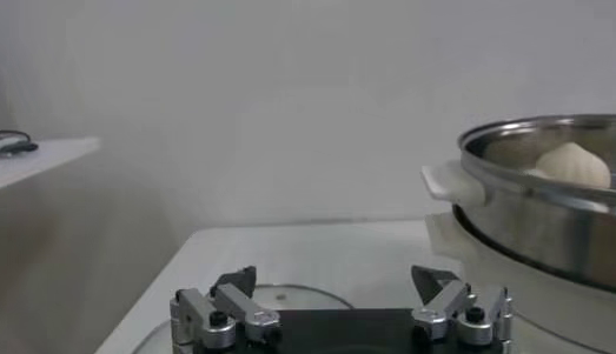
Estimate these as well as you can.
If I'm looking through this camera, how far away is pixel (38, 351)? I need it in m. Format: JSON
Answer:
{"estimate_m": 0.920}
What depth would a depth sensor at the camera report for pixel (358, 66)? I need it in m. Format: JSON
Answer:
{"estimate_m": 0.662}
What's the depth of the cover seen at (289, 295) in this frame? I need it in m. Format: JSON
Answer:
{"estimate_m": 0.529}
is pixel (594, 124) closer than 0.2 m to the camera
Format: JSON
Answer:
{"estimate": false}
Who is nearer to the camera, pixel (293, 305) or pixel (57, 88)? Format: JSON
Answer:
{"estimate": "pixel (293, 305)"}
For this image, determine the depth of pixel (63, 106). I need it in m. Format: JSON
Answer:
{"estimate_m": 0.719}
